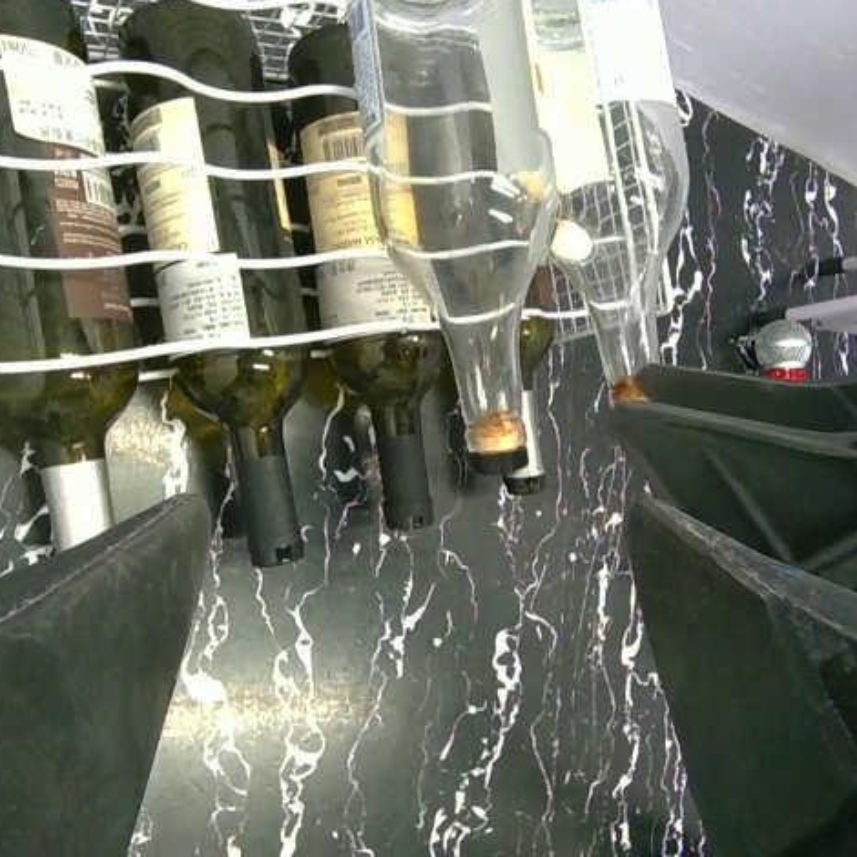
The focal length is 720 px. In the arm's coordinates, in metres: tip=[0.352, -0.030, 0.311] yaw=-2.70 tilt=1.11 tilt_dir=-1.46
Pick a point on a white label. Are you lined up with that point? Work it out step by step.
White label: pixel (48, 82)
Where the gripper would land if it went straight down: (134, 517)
Offset right in the picture ≈ -0.064 m
Offset up in the picture ≈ 0.190 m
Picture right, in the arm's axes = (cos(yaw), sin(yaw)) = (cos(-2.70), sin(-2.70)) = (-0.904, -0.427)
Picture up, in the arm's axes = (-sin(yaw), cos(yaw)) = (0.427, -0.904)
Move = offset right × picture right + offset up × picture up = -0.064 × (-0.904, -0.427) + 0.190 × (0.427, -0.904) = (0.139, -0.144) m
Goal = tip + move = (0.352, -0.030) + (0.139, -0.144) = (0.491, -0.174) m
Distance to move = √(0.139² + (-0.144)²) = 0.200 m
Lined up (within 0.02 m)? 0.200 ≥ 0.02, so no
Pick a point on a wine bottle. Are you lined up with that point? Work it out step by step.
Wine bottle: pixel (392, 369)
Where the gripper would land if it went straight down: (134, 517)
Offset right in the picture ≈ 0.122 m
Offset up in the picture ≈ 0.086 m
Picture right, in the arm's axes = (cos(yaw), sin(yaw)) = (cos(-2.70), sin(-2.70)) = (-0.904, -0.427)
Picture up, in the arm's axes = (-sin(yaw), cos(yaw)) = (0.427, -0.904)
Move = offset right × picture right + offset up × picture up = 0.122 × (-0.904, -0.427) + 0.086 × (0.427, -0.904) = (-0.074, -0.130) m
Goal = tip + move = (0.352, -0.030) + (-0.074, -0.130) = (0.278, -0.160) m
Distance to move = √((-0.074)² + (-0.130)²) = 0.150 m
Lined up (within 0.02 m)? 0.150 ≥ 0.02, so no
